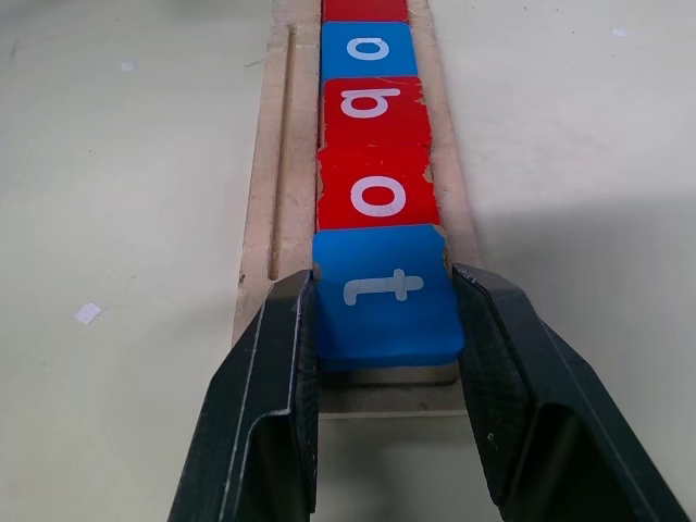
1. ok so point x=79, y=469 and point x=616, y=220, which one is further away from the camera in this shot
Point x=616, y=220.
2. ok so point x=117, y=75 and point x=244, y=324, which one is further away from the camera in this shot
Point x=117, y=75.
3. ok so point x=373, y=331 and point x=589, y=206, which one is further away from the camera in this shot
Point x=589, y=206.
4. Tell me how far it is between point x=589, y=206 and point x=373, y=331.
8 centimeters.
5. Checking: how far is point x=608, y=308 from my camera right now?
11 centimeters.
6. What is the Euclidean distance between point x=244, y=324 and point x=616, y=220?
11 centimeters.
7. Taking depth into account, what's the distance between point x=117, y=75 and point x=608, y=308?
18 centimeters.
